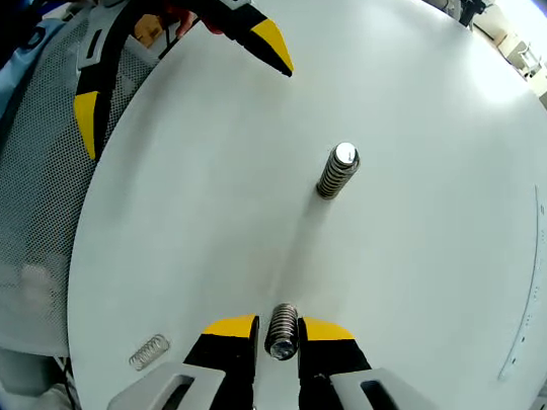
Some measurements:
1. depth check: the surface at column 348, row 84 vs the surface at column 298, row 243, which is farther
surface at column 348, row 84
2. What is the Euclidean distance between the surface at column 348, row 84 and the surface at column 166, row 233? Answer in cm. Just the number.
20.9
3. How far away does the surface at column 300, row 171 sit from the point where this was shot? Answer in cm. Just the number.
15.7
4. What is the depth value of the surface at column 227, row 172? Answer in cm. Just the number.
16.1
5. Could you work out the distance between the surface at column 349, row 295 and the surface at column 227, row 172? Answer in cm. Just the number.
12.9
